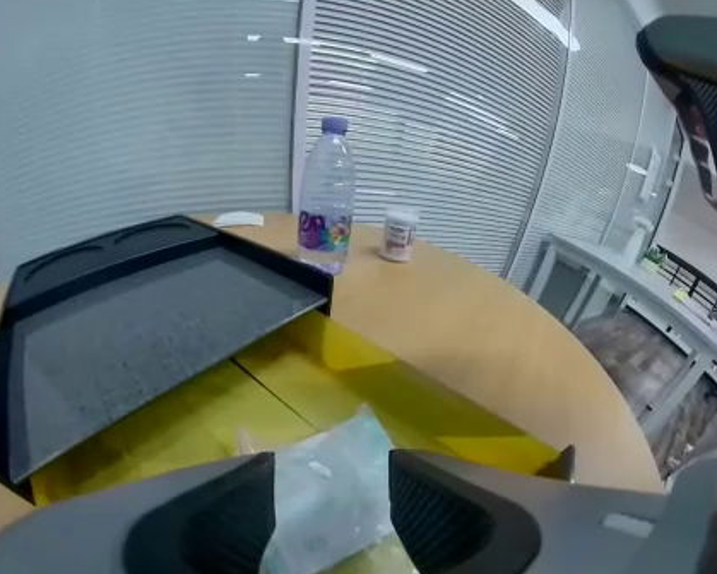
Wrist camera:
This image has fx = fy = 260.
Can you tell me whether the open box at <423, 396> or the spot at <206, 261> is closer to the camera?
the open box at <423, 396>
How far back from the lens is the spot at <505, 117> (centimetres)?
89.5 cm
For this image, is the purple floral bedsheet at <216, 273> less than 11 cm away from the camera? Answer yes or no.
The camera can't see the purple floral bedsheet from here.
